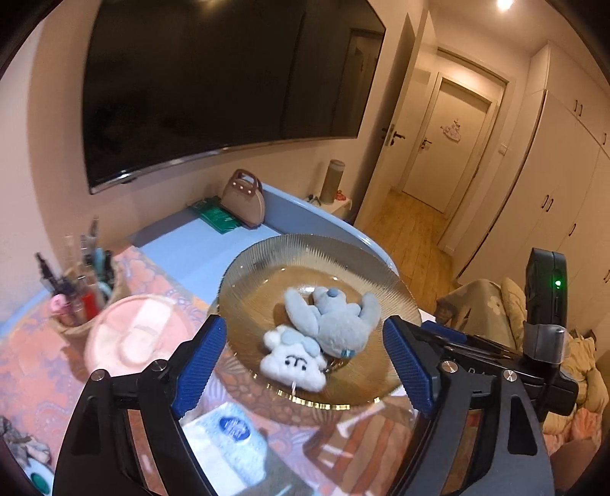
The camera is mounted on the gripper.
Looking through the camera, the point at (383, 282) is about 0.374 meters away.
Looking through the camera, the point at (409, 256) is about 2.169 meters away.
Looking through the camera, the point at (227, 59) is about 0.254 meters away.
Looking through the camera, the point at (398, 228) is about 2.559 meters away.
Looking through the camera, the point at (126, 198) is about 0.338 meters away.
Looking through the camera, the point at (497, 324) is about 0.732 meters away.
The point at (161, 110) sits 0.227 meters from the camera.
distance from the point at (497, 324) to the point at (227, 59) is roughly 1.245 meters
